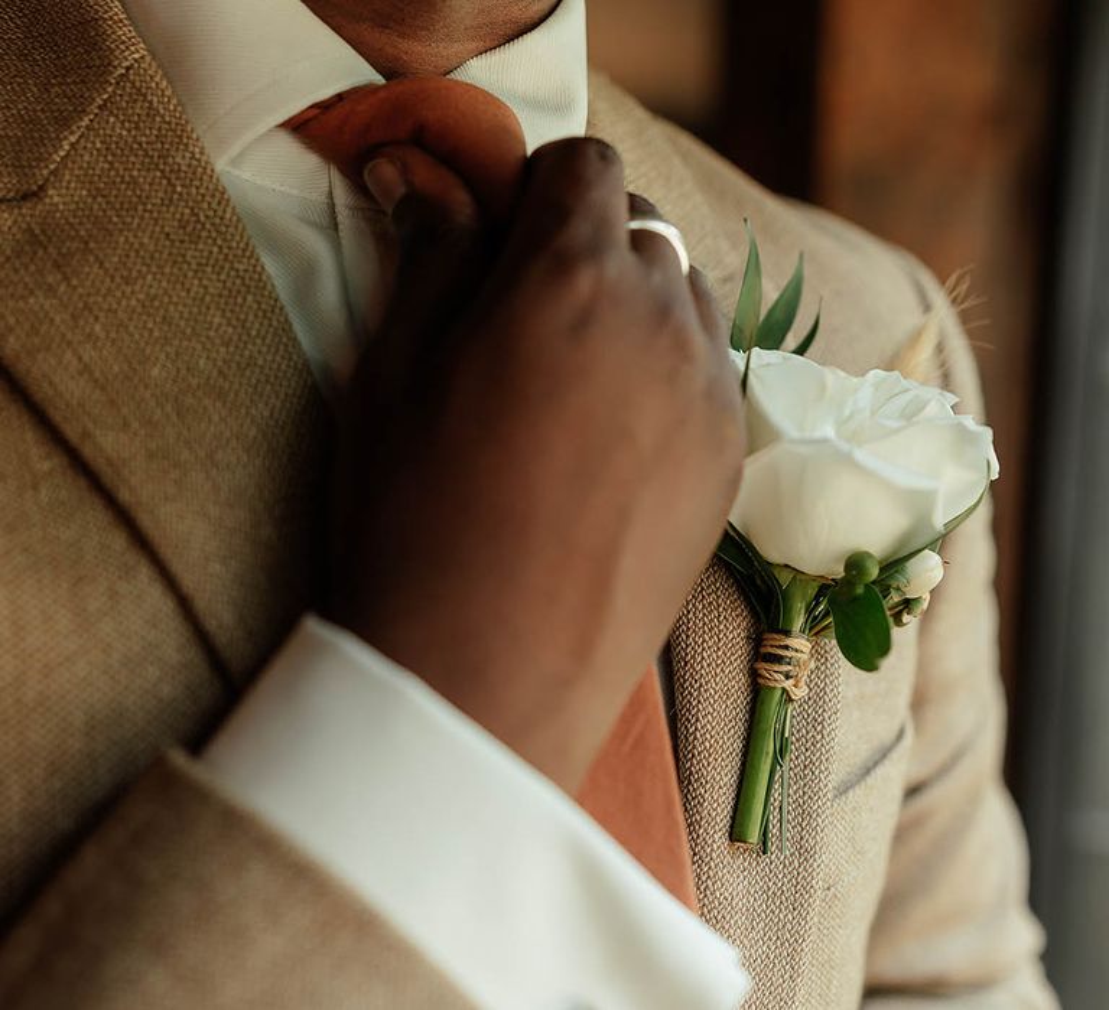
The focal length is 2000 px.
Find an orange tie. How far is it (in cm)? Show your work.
Location: (494, 182)
Edges: (402, 78), (690, 903)
Size in pixels = √((690 − 402)² + (903 − 78)²) = 874 px
Physical size ≈ 19.4 cm
Distance = focal length × physical size / size in pixels = 2000 × 19.4 / 874 = 44.4 cm
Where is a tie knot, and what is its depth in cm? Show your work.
Location: (423, 129)
Edges: (288, 120), (524, 152)
Size in pixels = √((524 − 288)² + (152 − 120)²) = 238 px
Physical size ≈ 5.4 cm
Distance = focal length × physical size / size in pixels = 2000 × 5.4 / 238 = 45.4 cm
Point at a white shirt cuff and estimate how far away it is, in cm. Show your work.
Location: (459, 840)
Edges: (251, 693), (728, 1009)
Size in pixels = √((728 − 251)² + (1009 − 693)²) = 572 px
Physical size ≈ 11.1 cm
Distance = focal length × physical size / size in pixels = 2000 × 11.1 / 572 = 38.8 cm
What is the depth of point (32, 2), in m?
0.466
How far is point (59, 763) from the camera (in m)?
0.407
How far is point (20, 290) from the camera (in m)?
0.422
